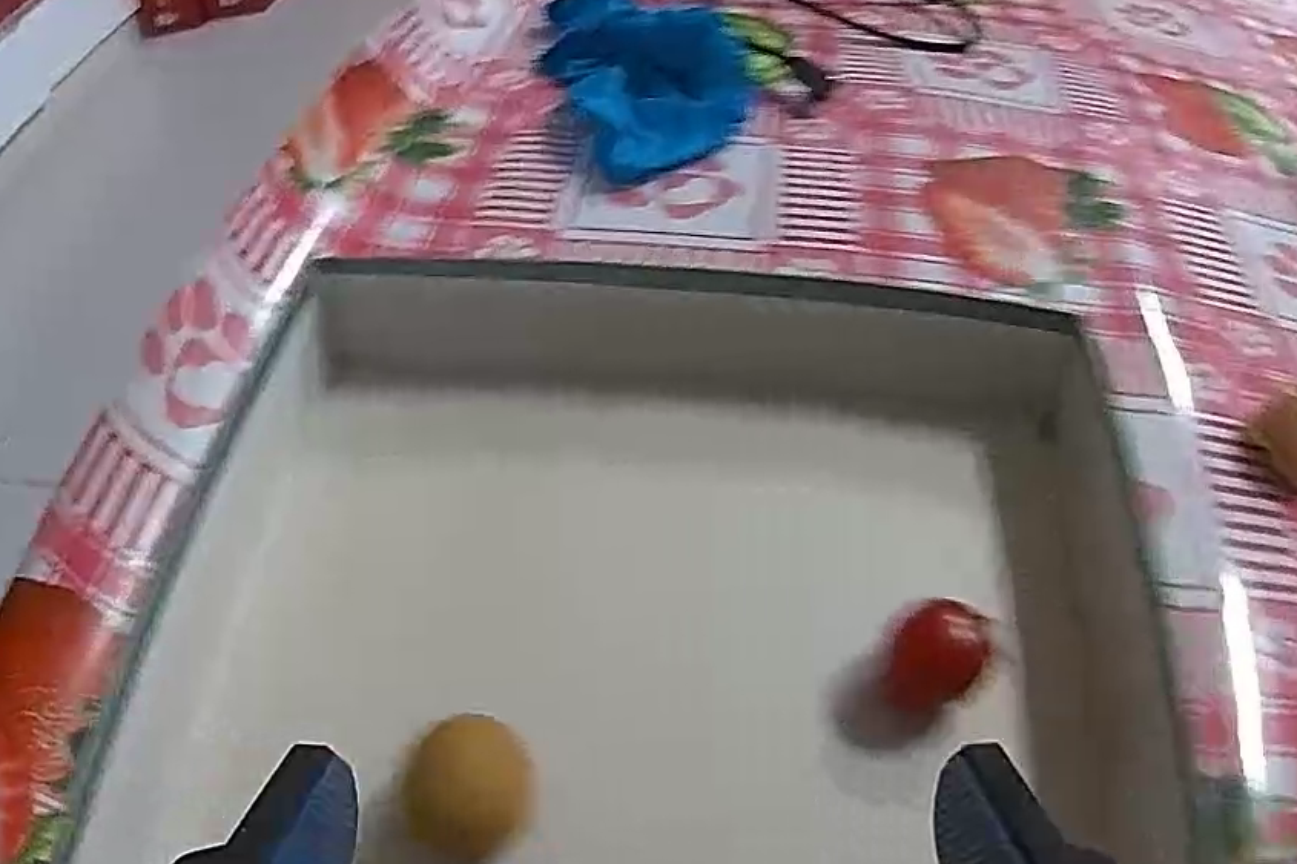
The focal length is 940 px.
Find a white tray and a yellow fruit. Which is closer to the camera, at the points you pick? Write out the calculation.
White tray: at (1067, 450), depth ≈ 22.2 cm
Yellow fruit: at (468, 784), depth ≈ 16.2 cm
Compare the depths: 16.2 < 22.2
Answer: yellow fruit
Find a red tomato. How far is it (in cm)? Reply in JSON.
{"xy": [937, 654], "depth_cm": 18.2}
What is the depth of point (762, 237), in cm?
29.7
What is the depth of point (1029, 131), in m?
0.340
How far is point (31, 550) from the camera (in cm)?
18.4
